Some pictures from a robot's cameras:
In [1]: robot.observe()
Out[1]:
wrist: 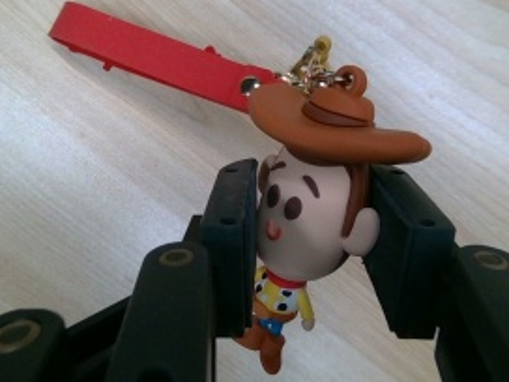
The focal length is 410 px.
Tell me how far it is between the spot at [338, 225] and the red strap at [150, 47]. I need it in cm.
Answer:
~11.6 cm
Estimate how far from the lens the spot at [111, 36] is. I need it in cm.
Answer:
It's roughly 16.8 cm from the lens.
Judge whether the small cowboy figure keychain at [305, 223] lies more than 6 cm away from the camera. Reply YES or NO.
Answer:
YES.
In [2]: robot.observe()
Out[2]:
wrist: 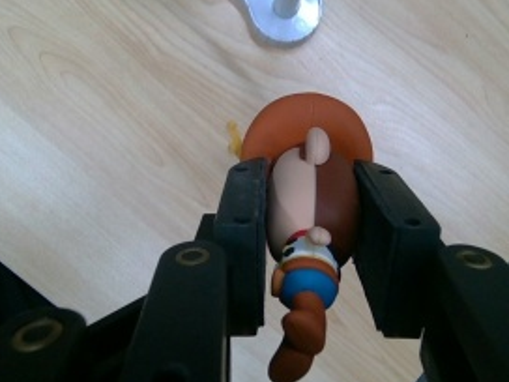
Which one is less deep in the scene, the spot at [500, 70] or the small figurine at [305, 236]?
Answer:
The small figurine at [305, 236] is closest.
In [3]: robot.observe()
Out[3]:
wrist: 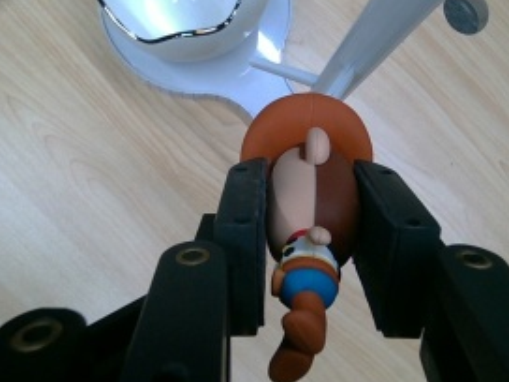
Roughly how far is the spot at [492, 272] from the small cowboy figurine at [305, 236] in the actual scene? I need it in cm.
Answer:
Roughly 3.6 cm in a straight line.
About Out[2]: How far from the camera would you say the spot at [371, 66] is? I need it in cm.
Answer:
33.1 cm or so.
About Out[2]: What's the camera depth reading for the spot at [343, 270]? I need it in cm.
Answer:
Looks like 33.5 cm.
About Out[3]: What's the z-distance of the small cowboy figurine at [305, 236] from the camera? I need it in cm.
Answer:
Approximately 8.7 cm.
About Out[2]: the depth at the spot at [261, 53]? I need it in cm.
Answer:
Somewhere near 32.6 cm.
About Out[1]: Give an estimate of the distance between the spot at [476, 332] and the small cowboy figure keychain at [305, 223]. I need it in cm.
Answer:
4.0 cm or so.
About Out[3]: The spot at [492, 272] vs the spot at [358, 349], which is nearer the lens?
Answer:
The spot at [492, 272] is nearer.
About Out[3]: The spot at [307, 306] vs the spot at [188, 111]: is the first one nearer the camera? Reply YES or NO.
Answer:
YES.
